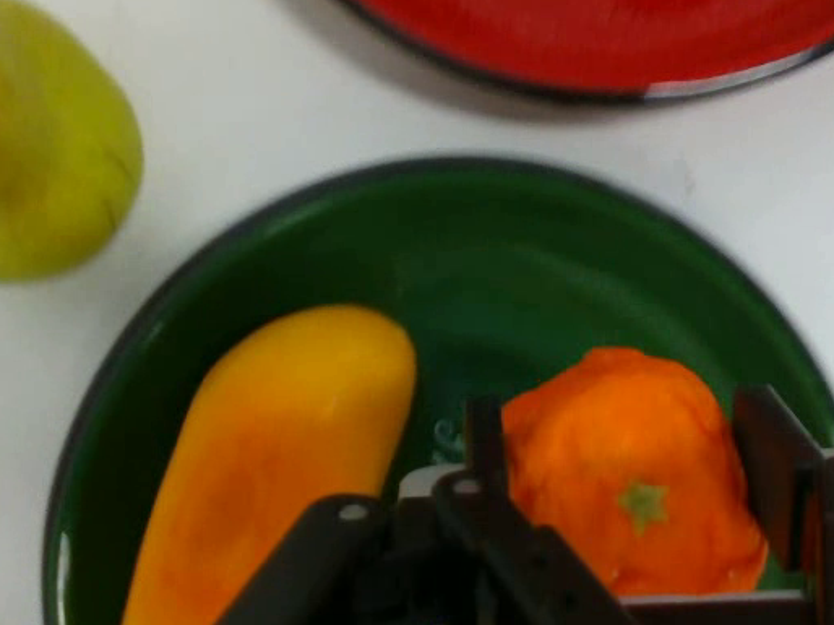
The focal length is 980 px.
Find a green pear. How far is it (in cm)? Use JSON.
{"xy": [34, 135], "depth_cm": 23.9}
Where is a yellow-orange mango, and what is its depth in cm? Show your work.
Position in the image: (260, 478)
Edge pixels: (130, 584), (403, 330)
Size in the image = sqrt((403 - 130)**2 + (584 - 330)**2) = 373 px
Real size ~ 9.7 cm
Distance = focal length * real size / size in the image = 980 * 9.7 / 373 = 25.5 cm
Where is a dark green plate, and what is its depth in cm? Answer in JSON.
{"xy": [594, 247], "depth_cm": 28.6}
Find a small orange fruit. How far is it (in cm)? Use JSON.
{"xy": [633, 468], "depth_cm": 17.8}
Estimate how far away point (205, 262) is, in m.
0.268
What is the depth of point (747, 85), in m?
0.275
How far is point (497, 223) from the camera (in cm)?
28.5
